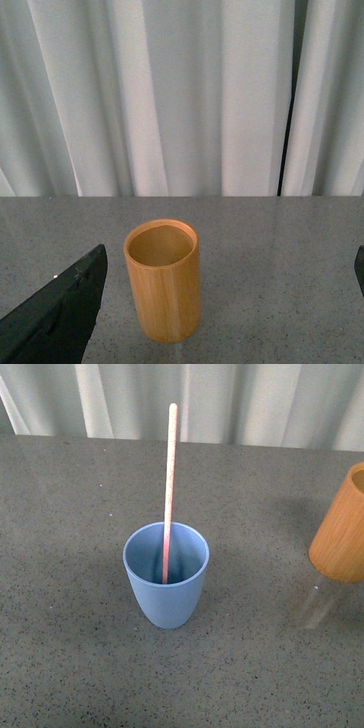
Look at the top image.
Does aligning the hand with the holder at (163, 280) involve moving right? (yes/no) no
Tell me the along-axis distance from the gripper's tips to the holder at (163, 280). 13.9cm
